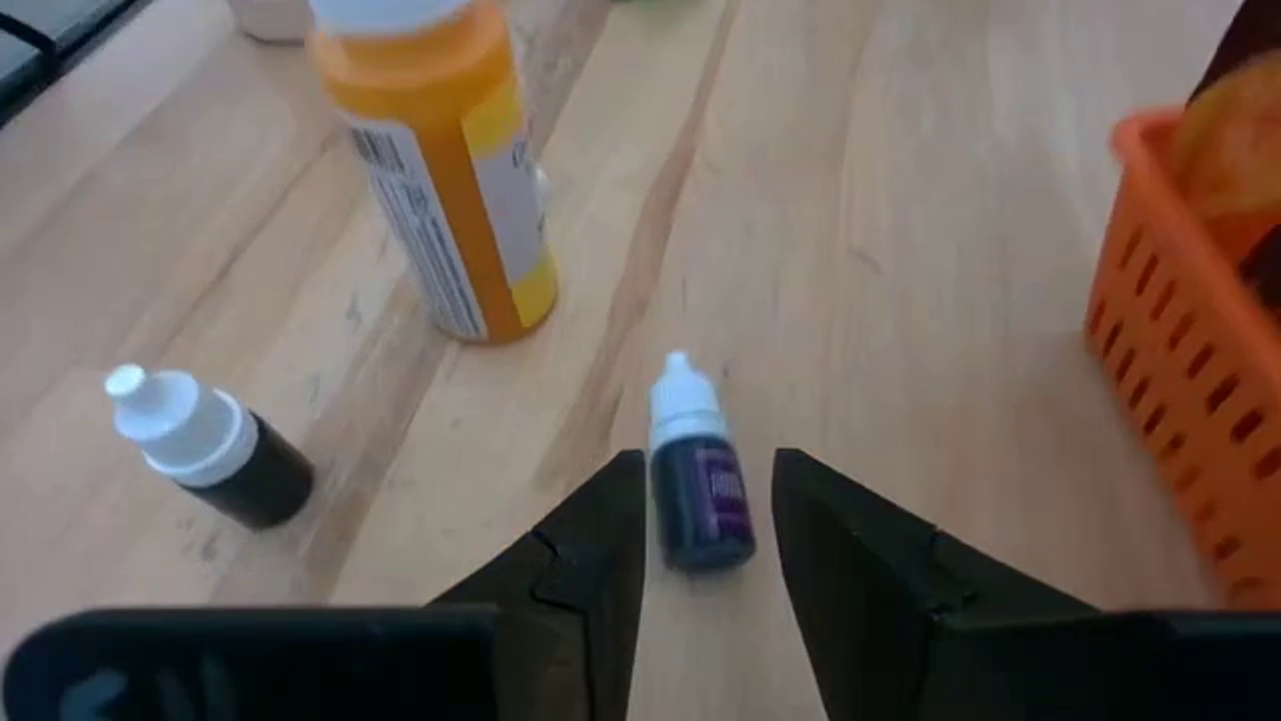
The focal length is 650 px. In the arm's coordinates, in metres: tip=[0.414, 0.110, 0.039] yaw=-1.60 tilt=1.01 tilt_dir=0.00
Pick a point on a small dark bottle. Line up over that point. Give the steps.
Small dark bottle: at (699, 481)
Spot straight below the gripper: (702, 530)
Error right in the picture ~ 0.000 m
Error up in the picture ~ 0.009 m
Picture right, in the arm's axes = (cos(yaw), sin(yaw)) = (cos(-1.60), sin(-1.60)) = (-0.029, -1.000)
Picture up, in the arm's axes = (-sin(yaw), cos(yaw)) = (1.000, -0.029)
Move = error right * picture right + error up * picture up = 0.000 * (-0.029, -1.000) + 0.009 * (1.000, -0.029) = (0.009, 0.000) m
Goal = tip + move = (0.414, 0.110) + (0.009, 0.000) = (0.423, 0.110) m
Distance to move = sqrt(0.009**2 + 0.000**2) = 0.009 m
Lined up before the move (within 0.02 m)? 0.009 < 0.02, so yes
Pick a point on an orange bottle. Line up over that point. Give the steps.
Orange bottle: at (443, 171)
Spot straight below the gripper: (702, 530)
Error right in the picture ~ -0.048 m
Error up in the picture ~ 0.052 m
Picture right, in the arm's axes = (cos(yaw), sin(yaw)) = (cos(-1.60), sin(-1.60)) = (-0.029, -1.000)
Picture up, in the arm's axes = (-sin(yaw), cos(yaw)) = (1.000, -0.029)
Move = error right * picture right + error up * picture up = -0.048 * (-0.029, -1.000) + 0.052 * (1.000, -0.029) = (0.053, 0.046) m
Goal = tip + move = (0.414, 0.110) + (0.053, 0.046) = (0.467, 0.156) m
Distance to move = sqrt(0.053**2 + 0.046**2) = 0.070 m
Lined up before the move (within 0.02 m)? 0.070 >= 0.02, so no
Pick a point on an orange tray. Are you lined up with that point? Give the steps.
Orange tray: at (1201, 319)
Spot straight below the gripper: (702, 530)
Error right in the picture ~ 0.091 m
Error up in the picture ~ 0.027 m
Picture right, in the arm's axes = (cos(yaw), sin(yaw)) = (cos(-1.60), sin(-1.60)) = (-0.029, -1.000)
Picture up, in the arm's axes = (-sin(yaw), cos(yaw)) = (1.000, -0.029)
Move = error right * picture right + error up * picture up = 0.091 * (-0.029, -1.000) + 0.027 * (1.000, -0.029) = (0.024, -0.092) m
Goal = tip + move = (0.414, 0.110) + (0.024, -0.092) = (0.438, 0.018) m
Distance to move = sqrt(0.024**2 + (-0.092)**2) = 0.095 m
Lined up (within 0.02 m)? 0.095 >= 0.02, so no
